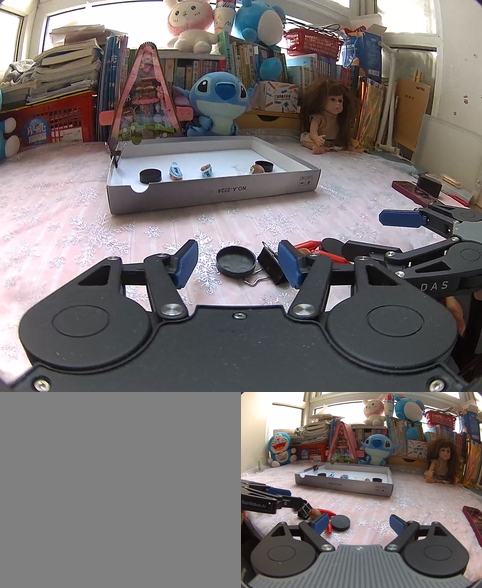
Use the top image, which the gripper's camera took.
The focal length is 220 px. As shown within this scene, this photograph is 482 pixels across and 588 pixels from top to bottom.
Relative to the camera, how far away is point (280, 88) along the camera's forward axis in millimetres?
648

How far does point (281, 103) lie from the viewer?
66.8 centimetres

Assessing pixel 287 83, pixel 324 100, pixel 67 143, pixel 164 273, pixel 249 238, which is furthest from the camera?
pixel 287 83

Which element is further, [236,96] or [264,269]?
[236,96]

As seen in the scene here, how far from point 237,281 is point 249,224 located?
0.085 meters

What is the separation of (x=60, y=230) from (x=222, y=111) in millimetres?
424

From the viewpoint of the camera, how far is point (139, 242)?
0.194m

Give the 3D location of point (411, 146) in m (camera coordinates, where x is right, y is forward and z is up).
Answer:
(0.681, 0.686, 0.173)

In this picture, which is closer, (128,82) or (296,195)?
(296,195)

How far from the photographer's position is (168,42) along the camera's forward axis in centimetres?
58.6

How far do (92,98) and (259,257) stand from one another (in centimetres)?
55.5

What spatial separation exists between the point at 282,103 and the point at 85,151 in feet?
1.910

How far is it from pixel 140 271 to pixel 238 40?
2.408ft

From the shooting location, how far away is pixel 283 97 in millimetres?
663

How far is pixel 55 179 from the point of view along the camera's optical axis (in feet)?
0.928

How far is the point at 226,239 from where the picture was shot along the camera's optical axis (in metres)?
0.217

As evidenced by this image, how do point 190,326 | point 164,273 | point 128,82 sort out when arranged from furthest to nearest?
point 128,82
point 164,273
point 190,326

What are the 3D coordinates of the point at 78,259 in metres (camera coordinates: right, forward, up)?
(-0.143, 0.156, -0.061)

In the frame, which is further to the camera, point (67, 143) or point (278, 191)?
point (67, 143)

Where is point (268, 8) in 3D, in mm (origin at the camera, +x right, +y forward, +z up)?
(94, 563, 604)

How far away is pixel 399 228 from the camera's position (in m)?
0.259

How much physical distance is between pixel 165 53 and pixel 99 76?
7.48 inches

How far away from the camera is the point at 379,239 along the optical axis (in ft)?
0.773
